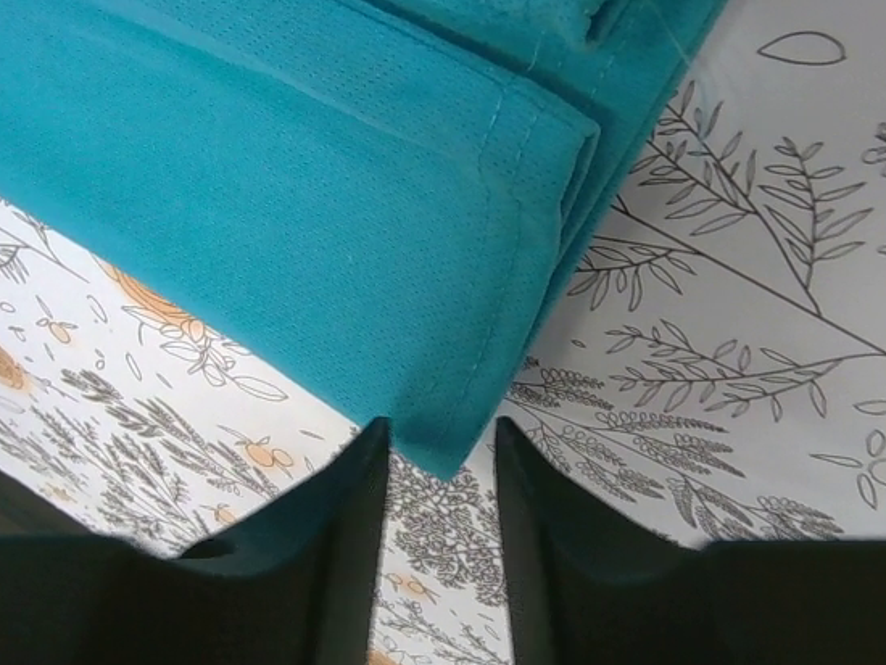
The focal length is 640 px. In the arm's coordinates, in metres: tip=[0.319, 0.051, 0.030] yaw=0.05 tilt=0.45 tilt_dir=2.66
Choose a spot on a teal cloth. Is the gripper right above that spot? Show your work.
Teal cloth: at (358, 156)
Going straight down, the gripper lands at: (445, 423)
Gap right in the image ~ -0.022 m
Gap up in the image ~ 0.058 m
Image right, in the arm's axes = (cos(yaw), sin(yaw)) = (cos(0.05), sin(0.05)) = (0.999, 0.050)
Image up, in the arm's axes = (-sin(yaw), cos(yaw)) = (-0.050, 0.999)
Move = gap right * image right + gap up * image up = -0.022 * (0.999, 0.050) + 0.058 * (-0.050, 0.999) = (-0.025, 0.057) m
New position = tip + move = (0.319, 0.051) + (-0.025, 0.057) = (0.294, 0.108) m
Length of the move = sqrt((-0.025)**2 + 0.057**2) = 0.062 m
Lined up (within 0.02 m)? 0.062 >= 0.02, so no
